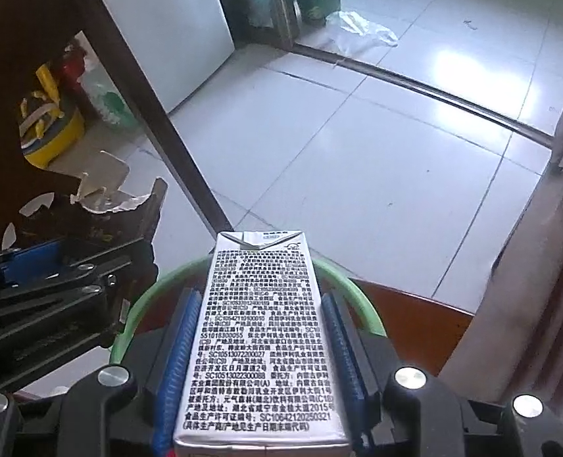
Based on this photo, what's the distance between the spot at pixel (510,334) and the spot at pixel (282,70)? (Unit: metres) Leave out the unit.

1.51

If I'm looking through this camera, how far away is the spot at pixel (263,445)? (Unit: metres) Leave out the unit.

0.07

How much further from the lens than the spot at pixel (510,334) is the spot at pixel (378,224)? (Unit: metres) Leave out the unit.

0.90

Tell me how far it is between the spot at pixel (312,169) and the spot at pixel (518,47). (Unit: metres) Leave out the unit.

1.11

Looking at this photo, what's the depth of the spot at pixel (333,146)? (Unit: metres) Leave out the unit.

1.30

